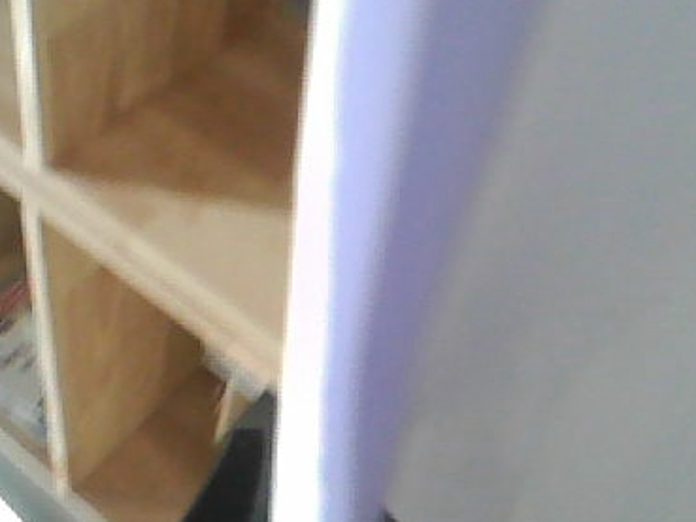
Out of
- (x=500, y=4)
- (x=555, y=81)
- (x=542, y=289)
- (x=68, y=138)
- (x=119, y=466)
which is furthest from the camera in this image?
(x=119, y=466)

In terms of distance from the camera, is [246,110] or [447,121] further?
[246,110]

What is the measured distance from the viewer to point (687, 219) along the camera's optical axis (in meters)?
0.195

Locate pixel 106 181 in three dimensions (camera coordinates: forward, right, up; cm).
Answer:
(68.1, -17.9, 5.9)

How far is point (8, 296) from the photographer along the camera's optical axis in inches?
49.80

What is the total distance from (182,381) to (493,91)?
111.7 cm

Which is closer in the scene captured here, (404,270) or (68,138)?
(404,270)

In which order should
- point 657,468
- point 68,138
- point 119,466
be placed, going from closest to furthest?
1. point 657,468
2. point 68,138
3. point 119,466

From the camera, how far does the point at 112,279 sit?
2.883 ft

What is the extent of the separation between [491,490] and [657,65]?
0.110 metres

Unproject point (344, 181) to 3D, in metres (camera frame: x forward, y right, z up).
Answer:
(0.135, -0.001, 0.011)

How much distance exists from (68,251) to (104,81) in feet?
0.561

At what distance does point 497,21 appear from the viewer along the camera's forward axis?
15.3 centimetres

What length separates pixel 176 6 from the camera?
0.692 meters

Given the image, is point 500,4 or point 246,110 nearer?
point 500,4

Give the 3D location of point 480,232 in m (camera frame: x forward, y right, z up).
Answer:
(0.185, 0.026, 0.006)

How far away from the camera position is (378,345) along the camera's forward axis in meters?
0.139

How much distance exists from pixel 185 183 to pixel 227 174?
0.109 ft

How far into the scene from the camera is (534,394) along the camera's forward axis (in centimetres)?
21.9

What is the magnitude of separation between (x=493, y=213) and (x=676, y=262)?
0.045 m

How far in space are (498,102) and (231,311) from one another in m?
0.490

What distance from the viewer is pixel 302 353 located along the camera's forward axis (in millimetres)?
95

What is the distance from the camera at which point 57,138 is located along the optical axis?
2.171ft
